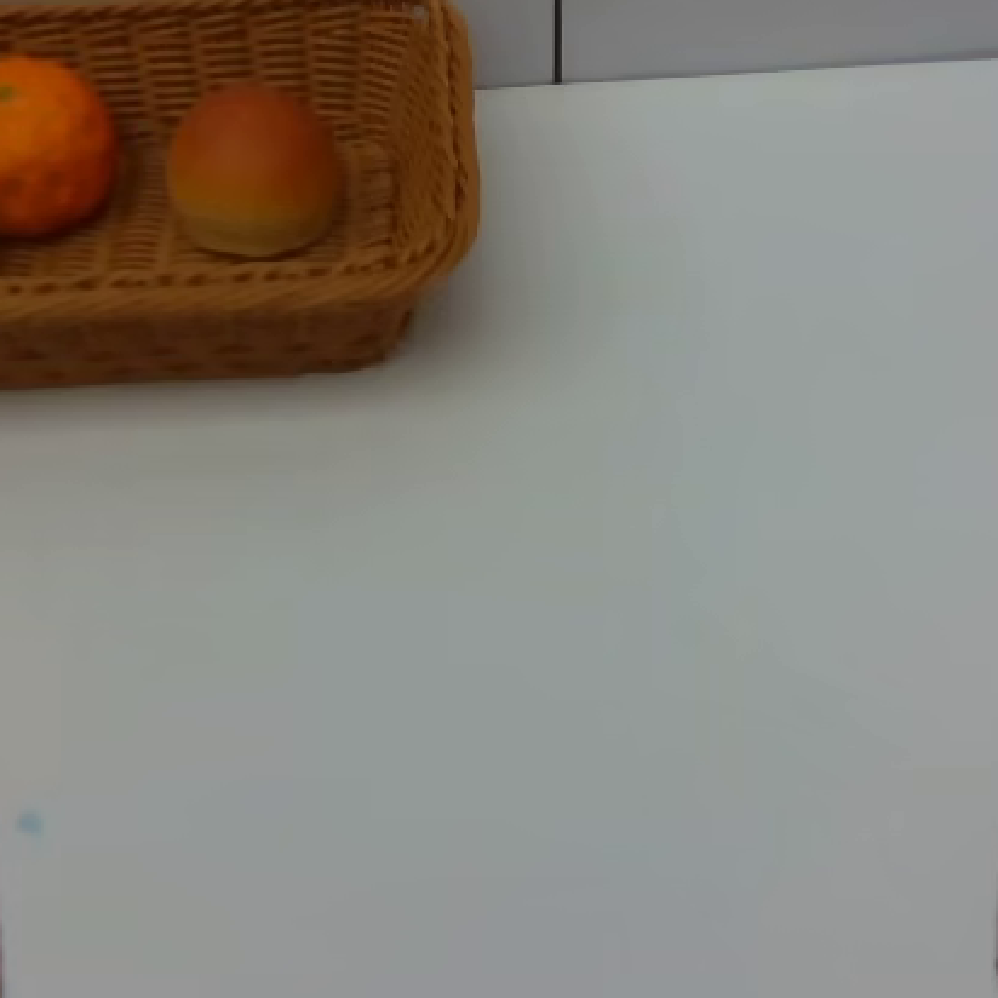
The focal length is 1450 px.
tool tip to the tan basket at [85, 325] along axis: 39.4 cm
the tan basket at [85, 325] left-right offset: 12.9 cm left
